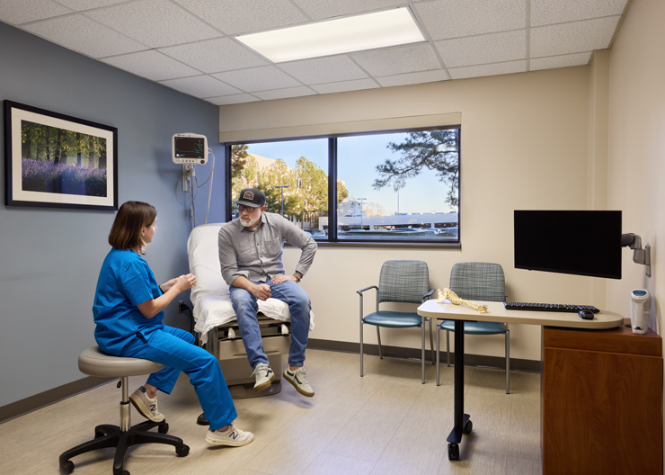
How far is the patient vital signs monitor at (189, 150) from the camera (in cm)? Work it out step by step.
Opposite edges: (171, 148), (207, 148)
Physical size: about 32.3 cm
Size in pixels = 207 - 171 = 36 px
Focal length: about 450 px
Depth = focal length * physical size / size in pixels = 450 * 32.3 / 36 = 403.7 cm
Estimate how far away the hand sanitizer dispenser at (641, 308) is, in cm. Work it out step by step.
Opposite edges: (640, 289), (640, 334)
Physical size: about 20.1 cm
Size in pixels = 334 - 289 = 45 px
Depth = focal length * physical size / size in pixels = 450 * 20.1 / 45 = 201.0 cm
